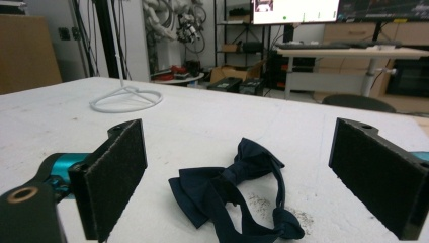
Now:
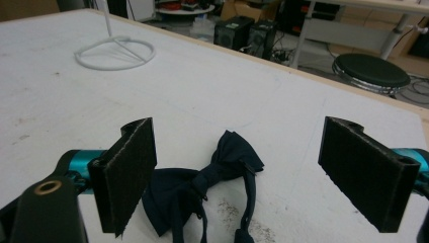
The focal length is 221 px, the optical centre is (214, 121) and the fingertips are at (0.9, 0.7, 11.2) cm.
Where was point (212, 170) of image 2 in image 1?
[238, 166]
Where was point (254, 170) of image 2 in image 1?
[278, 163]
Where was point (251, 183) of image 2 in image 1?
[279, 171]
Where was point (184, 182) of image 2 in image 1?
[213, 178]
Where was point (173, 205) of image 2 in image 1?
[207, 194]
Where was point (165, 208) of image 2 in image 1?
[199, 200]
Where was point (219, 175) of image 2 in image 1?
[245, 171]
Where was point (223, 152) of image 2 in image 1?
[244, 152]
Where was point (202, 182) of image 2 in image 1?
[231, 176]
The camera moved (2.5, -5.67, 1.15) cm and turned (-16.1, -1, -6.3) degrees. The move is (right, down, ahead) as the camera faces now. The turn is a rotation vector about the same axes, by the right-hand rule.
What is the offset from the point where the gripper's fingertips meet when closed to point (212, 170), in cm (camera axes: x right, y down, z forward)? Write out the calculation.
Match in image 1: (238, 166)
Lens distortion: small
With the camera's turn undone = (238, 166) rotated by (16.1, 1, 6.3) degrees = (240, 106)
Parallax in y = 106 - 170 = -64 px
Pixels from centre = 106 - 121 = -15 px
Depth = (focal length * move down - pixels from centre * move ahead) / parallax = (221 * (-5.67) - (-15) * 1.15) / (-64) = (-1253.07 - (-17.25)) / (-64) = -1235.82 / (-64) = 19.3 cm
Right of the camera = (x - centre x) * depth / focal length = (212 - 214) * 19.3 / 221 = -0.2 cm
Down from the camera = (y - centre y) * depth / focal length = (170 - 121) * 19.3 / 221 = 4.3 cm
Offset = (right, down, depth) - fingertips = (-0.2, 4.3, 19.3) - (0.9, 0.7, 11.2) = (-1.1, 3.6, 8.1) cm
Between the fingers? no
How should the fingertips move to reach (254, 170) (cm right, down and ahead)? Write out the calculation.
Match in image 1: (278, 163)
Lens distortion: small
With the camera's turn undone = (278, 163) rotated by (16.1, 1, 6.3) degrees = (280, 107)
Parallax in y = 107 - 170 = -63 px
Pixels from centre = 107 - 121 = -14 px
Depth = (focal length * move down - pixels from centre * move ahead) / parallax = (221 * (-5.67) - (-14) * 1.15) / (-63) = (-1253.07 - (-16.1)) / (-63) = -1236.97 / (-63) = 19.6 cm
Right of the camera = (x - centre x) * depth / focal length = (254 - 214) * 19.6 / 221 = 3.5 cm
Down from the camera = (y - centre y) * depth / focal length = (170 - 121) * 19.6 / 221 = 4.3 cm
Offset = (right, down, depth) - fingertips = (3.5, 4.3, 19.6) - (0.9, 0.7, 11.2) = (2.6, 3.6, 8.4) cm
Between the fingers? no
